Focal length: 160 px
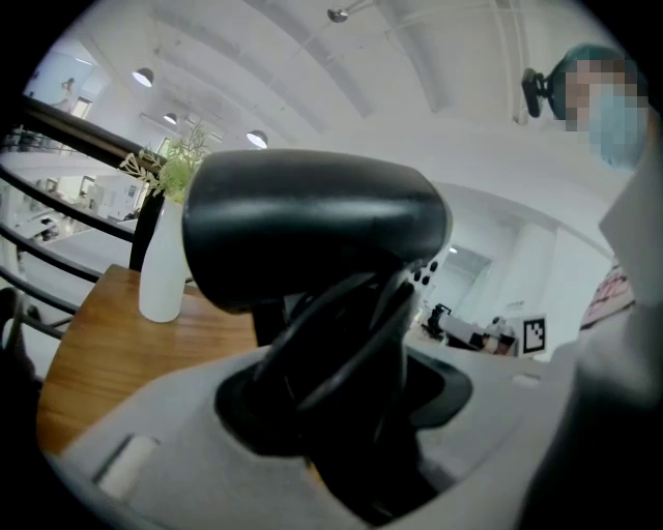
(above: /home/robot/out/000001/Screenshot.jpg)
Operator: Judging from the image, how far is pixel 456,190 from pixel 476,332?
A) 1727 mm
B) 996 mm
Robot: A) 1727 mm
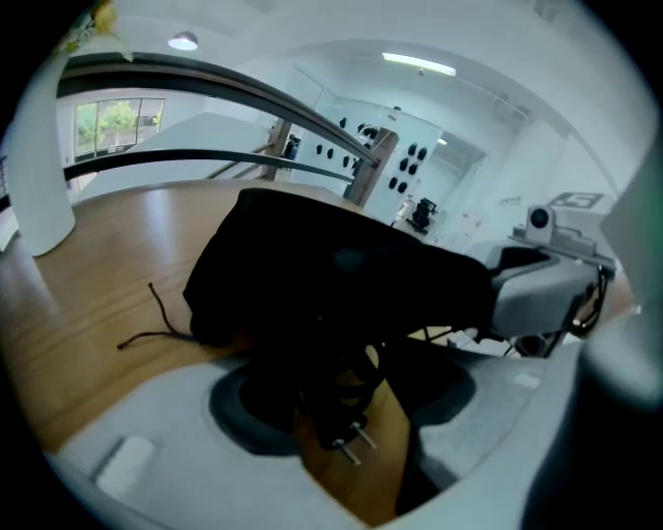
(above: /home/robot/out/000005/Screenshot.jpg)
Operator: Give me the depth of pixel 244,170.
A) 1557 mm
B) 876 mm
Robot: A) 1557 mm
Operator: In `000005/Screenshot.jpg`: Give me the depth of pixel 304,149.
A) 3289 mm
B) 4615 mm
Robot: A) 3289 mm
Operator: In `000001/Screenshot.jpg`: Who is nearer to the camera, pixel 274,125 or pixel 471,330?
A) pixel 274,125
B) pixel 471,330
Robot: B) pixel 471,330
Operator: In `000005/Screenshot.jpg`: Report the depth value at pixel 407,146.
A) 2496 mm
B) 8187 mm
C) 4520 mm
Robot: A) 2496 mm
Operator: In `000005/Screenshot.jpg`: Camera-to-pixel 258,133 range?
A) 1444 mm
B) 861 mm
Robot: A) 1444 mm
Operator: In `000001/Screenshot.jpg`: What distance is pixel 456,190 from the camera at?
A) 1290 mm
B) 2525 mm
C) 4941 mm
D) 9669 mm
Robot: A) 1290 mm
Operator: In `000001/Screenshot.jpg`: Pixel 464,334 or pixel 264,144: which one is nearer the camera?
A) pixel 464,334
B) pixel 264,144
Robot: A) pixel 464,334
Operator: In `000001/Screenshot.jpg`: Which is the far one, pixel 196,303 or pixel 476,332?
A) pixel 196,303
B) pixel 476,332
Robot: A) pixel 196,303
